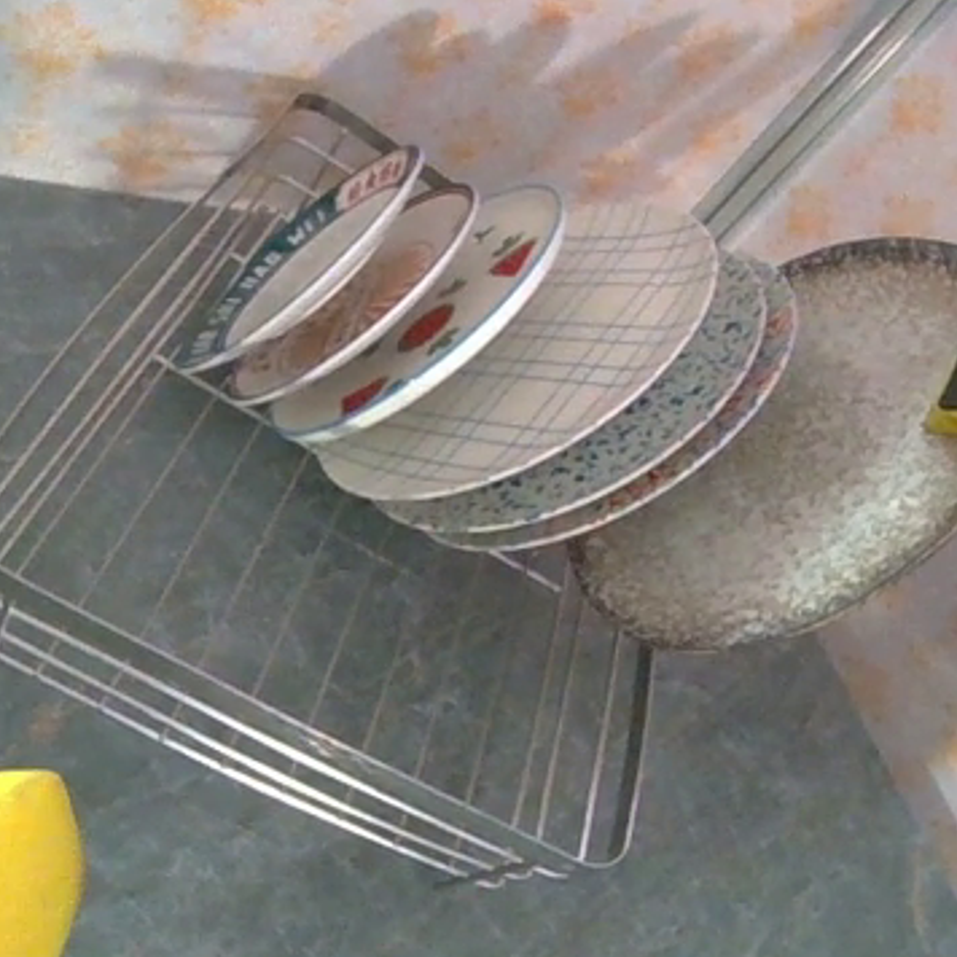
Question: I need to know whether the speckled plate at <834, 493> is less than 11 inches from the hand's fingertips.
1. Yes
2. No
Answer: 2. No

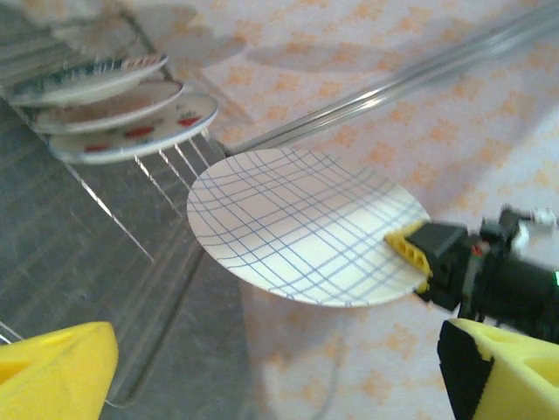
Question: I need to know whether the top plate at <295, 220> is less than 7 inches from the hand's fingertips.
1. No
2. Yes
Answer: 1. No

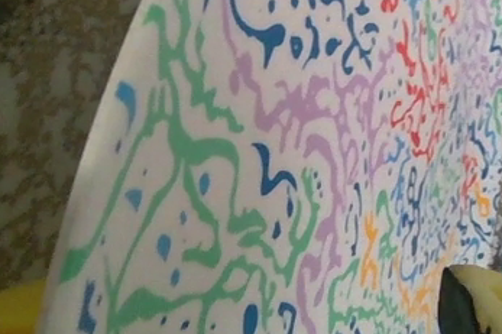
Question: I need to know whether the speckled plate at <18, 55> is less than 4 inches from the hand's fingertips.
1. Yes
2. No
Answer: 1. Yes

